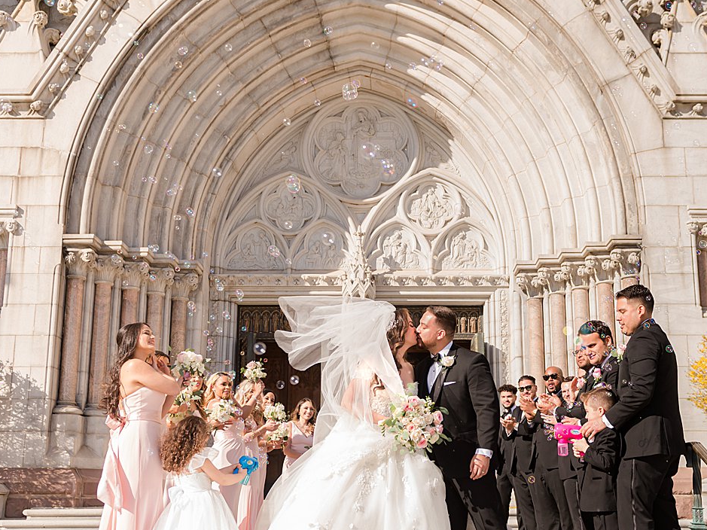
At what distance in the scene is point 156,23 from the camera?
1193 centimetres

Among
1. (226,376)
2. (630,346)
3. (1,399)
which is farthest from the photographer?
(1,399)

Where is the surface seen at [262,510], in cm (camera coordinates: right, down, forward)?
(-64, 174, 609)

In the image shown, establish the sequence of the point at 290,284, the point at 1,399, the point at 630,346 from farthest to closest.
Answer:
the point at 290,284 > the point at 1,399 > the point at 630,346

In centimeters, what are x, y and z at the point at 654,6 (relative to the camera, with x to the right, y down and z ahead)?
(437, -376, 1215)

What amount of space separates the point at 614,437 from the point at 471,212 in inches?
326

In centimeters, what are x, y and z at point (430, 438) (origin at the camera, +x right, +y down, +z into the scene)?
(48, 108, 525)

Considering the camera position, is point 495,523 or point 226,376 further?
point 226,376

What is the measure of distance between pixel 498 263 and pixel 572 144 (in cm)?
222

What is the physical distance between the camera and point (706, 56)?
37.6 feet

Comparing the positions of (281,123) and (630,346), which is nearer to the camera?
(630,346)

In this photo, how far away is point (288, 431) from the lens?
286 inches

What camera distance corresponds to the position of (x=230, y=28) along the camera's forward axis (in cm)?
1232

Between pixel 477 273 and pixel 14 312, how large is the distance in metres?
6.45

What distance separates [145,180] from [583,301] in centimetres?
631

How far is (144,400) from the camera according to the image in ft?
18.9

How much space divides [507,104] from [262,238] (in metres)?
4.31

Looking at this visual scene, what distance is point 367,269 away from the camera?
12.9 m

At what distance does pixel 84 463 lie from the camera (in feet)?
35.7

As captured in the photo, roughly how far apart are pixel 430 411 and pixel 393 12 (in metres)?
8.71

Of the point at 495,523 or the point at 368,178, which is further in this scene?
the point at 368,178

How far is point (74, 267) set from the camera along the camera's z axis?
11373 mm

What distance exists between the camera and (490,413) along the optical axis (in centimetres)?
534
